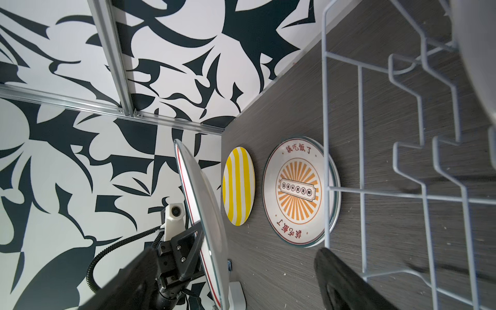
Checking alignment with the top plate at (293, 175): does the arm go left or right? right
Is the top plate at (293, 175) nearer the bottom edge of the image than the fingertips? no
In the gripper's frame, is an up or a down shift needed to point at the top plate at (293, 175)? down
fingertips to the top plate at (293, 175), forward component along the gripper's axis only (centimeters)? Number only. 26.2
